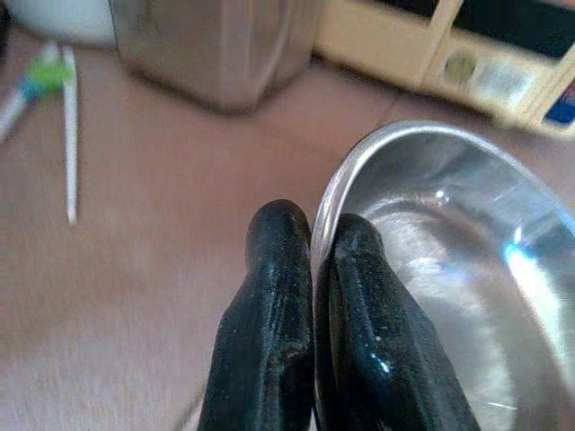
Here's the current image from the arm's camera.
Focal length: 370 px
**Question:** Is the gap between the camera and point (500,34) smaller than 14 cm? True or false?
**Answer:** false

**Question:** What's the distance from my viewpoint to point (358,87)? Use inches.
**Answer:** approx. 11.9 in

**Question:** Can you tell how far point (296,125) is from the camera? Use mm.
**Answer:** approx. 260 mm

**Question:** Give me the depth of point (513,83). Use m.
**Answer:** approx. 0.258 m

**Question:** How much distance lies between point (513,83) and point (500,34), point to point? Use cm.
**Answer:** approx. 3.7 cm

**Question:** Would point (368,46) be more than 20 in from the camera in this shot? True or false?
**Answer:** false

